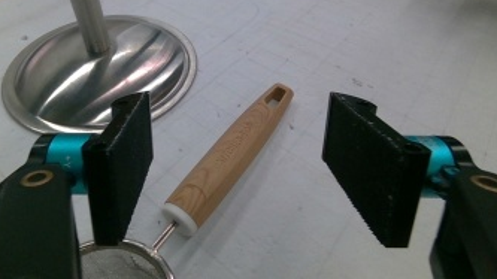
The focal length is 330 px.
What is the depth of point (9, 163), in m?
0.193
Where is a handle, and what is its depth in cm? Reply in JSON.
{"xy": [199, 193], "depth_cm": 15.9}
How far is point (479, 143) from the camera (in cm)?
20.8
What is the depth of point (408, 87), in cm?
24.7
